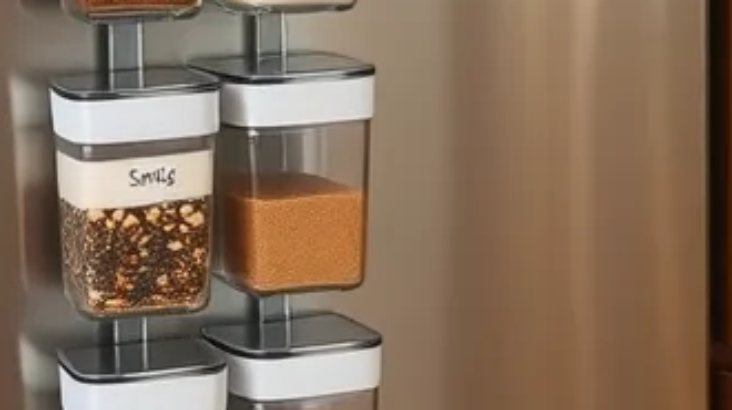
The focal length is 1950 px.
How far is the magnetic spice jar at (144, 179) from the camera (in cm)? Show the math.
Edges: (144, 69), (144, 316)
Actual size ≈ 9.6 cm
Apparent size = 316 - 69 = 247 px
Depth = focal length × actual size / apparent size = 1950 × 9.6 / 247 = 75.8 cm
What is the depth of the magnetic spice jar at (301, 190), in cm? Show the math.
Edges: (290, 52), (290, 296)
Actual size ≈ 9.9 cm
Apparent size = 296 - 52 = 244 px
Depth = focal length × actual size / apparent size = 1950 × 9.9 / 244 = 79.1 cm
